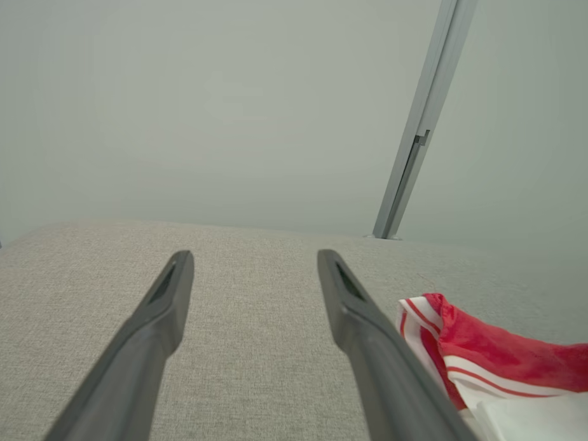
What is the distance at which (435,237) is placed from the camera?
861 millimetres

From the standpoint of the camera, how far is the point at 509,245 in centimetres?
88.5

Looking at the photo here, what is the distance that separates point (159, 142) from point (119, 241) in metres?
0.36

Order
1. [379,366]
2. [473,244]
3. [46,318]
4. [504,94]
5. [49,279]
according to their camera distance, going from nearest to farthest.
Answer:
[379,366]
[46,318]
[49,279]
[504,94]
[473,244]

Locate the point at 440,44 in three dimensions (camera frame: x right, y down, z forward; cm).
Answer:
(29.6, -35.7, 66.7)

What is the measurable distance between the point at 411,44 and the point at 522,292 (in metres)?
0.52

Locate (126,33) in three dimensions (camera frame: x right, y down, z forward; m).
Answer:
(-0.322, -0.362, 0.577)

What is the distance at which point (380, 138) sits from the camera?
73.3 centimetres

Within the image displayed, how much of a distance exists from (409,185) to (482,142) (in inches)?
7.27

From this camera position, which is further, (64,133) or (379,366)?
(64,133)

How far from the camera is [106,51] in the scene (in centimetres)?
58.5

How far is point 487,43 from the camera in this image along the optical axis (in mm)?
676

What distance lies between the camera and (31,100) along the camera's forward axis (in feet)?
1.96

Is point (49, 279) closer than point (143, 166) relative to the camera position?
Yes

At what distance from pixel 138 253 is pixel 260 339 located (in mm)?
193

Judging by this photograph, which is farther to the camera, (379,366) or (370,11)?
(370,11)

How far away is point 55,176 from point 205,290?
620mm

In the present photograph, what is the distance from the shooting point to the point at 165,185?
714mm

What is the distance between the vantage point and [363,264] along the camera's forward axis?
39.9 cm

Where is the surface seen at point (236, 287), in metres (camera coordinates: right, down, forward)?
(-0.059, 0.069, 0.315)

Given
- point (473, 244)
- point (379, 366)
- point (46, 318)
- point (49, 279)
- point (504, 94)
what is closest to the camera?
point (379, 366)

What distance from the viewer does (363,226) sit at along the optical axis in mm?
826

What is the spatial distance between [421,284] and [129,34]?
2.194 feet
